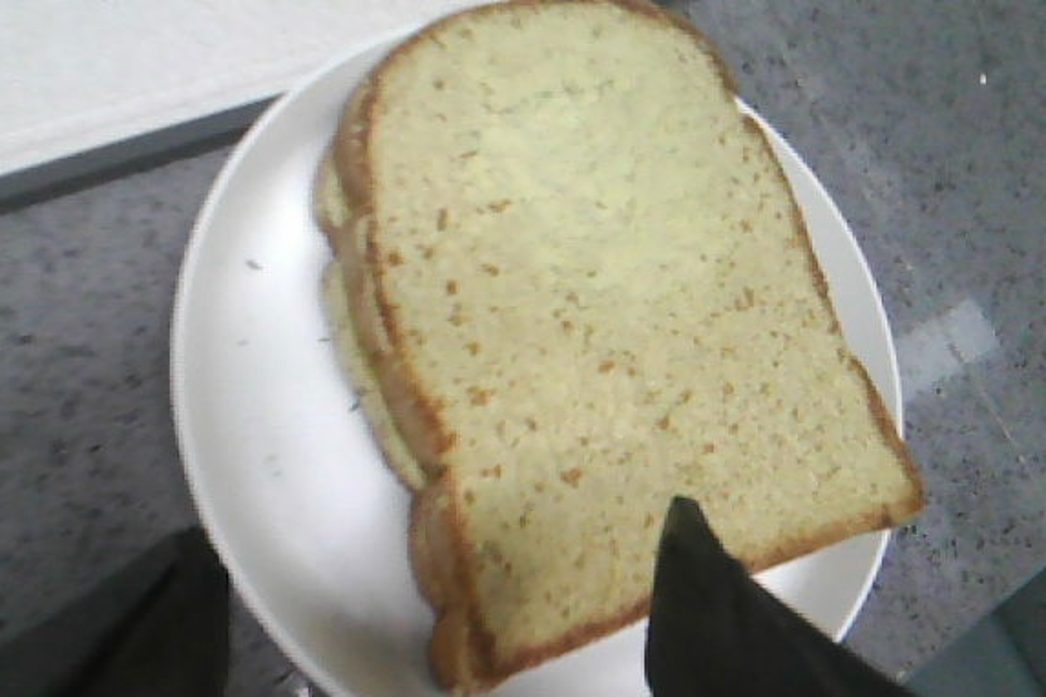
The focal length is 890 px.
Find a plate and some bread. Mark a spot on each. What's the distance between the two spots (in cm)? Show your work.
Plate: at (302, 502), depth ≈ 20.1 cm
Bread: at (577, 291), depth ≈ 19.2 cm
Offset across the image ≈ 7.6 cm
Depth offset = 20.1 - 19.2 = 0.9 cm
Straight-line distance = sqrt(offset across the image^2 + depth offset^2) = sqrt(7.6^2 + 0.9^2) = 7.7 cm
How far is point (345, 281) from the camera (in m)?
0.194
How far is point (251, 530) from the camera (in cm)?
18.8
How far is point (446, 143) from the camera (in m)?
0.192
